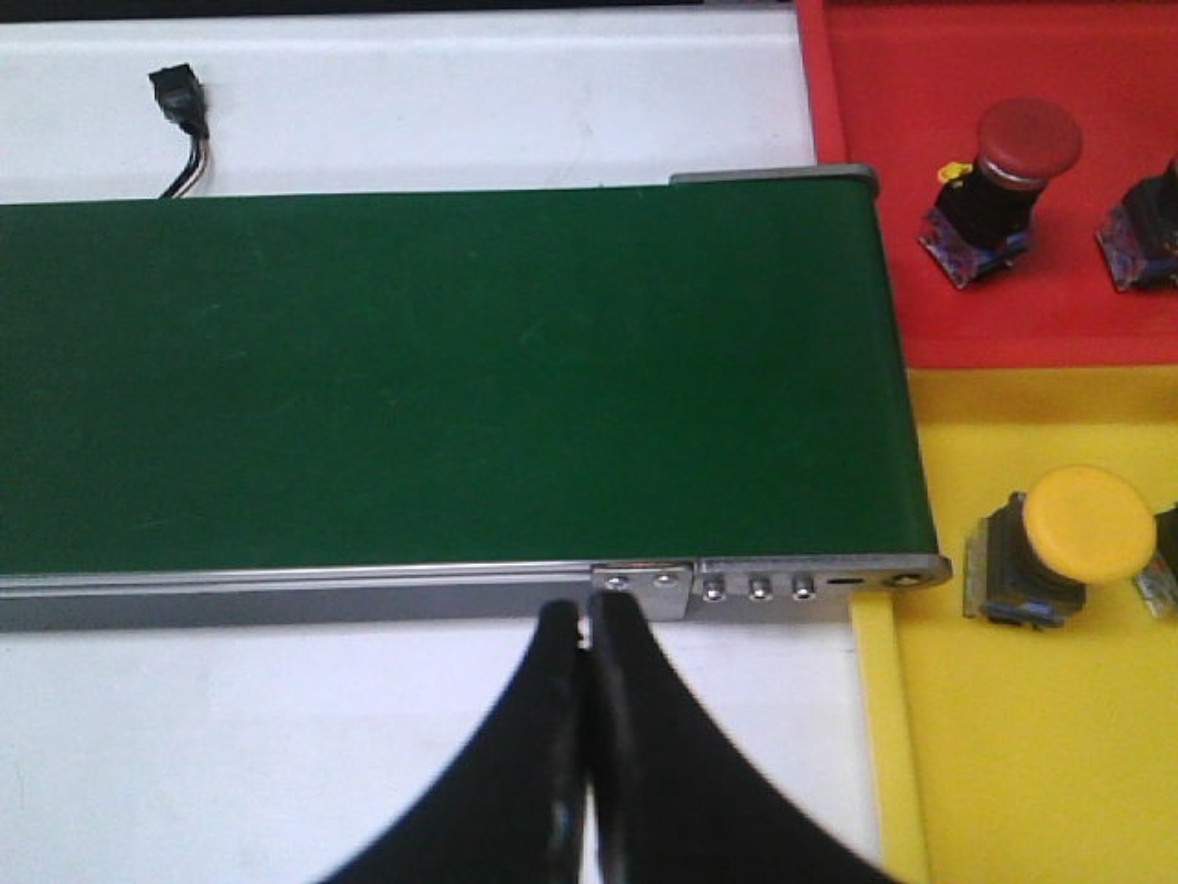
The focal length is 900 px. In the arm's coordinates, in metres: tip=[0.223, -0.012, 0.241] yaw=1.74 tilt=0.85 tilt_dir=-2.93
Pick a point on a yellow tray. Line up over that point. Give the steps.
Yellow tray: at (1031, 739)
Going straight down, the gripper lands at: (640, 817)
Offset right in the image ~ 0.139 m
Offset up in the image ~ 0.023 m
Image right, in the arm's axes = (cos(yaw), sin(yaw)) = (cos(1.74), sin(1.74)) = (-0.168, 0.986)
Image up, in the arm's axes = (-sin(yaw), cos(yaw)) = (-0.986, -0.168)
Move = offset right * image right + offset up * image up = 0.139 * (-0.168, 0.986) + 0.023 * (-0.986, -0.168) = (-0.046, 0.133) m
Goal = tip + move = (0.223, -0.012) + (-0.046, 0.133) = (0.177, 0.121) m
Length of the move = sqrt((-0.046)**2 + 0.133**2) = 0.141 m
Already lined up (within 0.02 m)? 0.141 >= 0.02, so no
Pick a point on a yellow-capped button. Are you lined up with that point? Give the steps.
Yellow-capped button: at (1068, 542)
Going straight down, the gripper lands at: (640, 817)
Offset right in the image ~ 0.133 m
Offset up in the image ~ 0.069 m
Image right, in the arm's axes = (cos(yaw), sin(yaw)) = (cos(1.74), sin(1.74)) = (-0.168, 0.986)
Image up, in the arm's axes = (-sin(yaw), cos(yaw)) = (-0.986, -0.168)
Move = offset right * image right + offset up * image up = 0.133 * (-0.168, 0.986) + 0.069 * (-0.986, -0.168) = (-0.090, 0.120) m
Goal = tip + move = (0.223, -0.012) + (-0.090, 0.120) = (0.133, 0.108) m
Length of the move = sqrt((-0.090)**2 + 0.120**2) = 0.150 m
Lined up (within 0.02 m)? 0.150 >= 0.02, so no
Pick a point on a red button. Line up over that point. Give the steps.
Red button: at (1004, 175)
Going straight down, the gripper lands at: (640, 817)
Offset right in the image ~ 0.147 m
Offset up in the image ~ 0.214 m
Image right, in the arm's axes = (cos(yaw), sin(yaw)) = (cos(1.74), sin(1.74)) = (-0.168, 0.986)
Image up, in the arm's axes = (-sin(yaw), cos(yaw)) = (-0.986, -0.168)
Move = offset right * image right + offset up * image up = 0.147 * (-0.168, 0.986) + 0.214 * (-0.986, -0.168) = (-0.236, 0.109) m
Goal = tip + move = (0.223, -0.012) + (-0.236, 0.109) = (-0.013, 0.097) m
Length of the move = sqrt((-0.236)**2 + 0.109**2) = 0.260 m
Already lined up (within 0.02 m)? 0.260 >= 0.02, so no
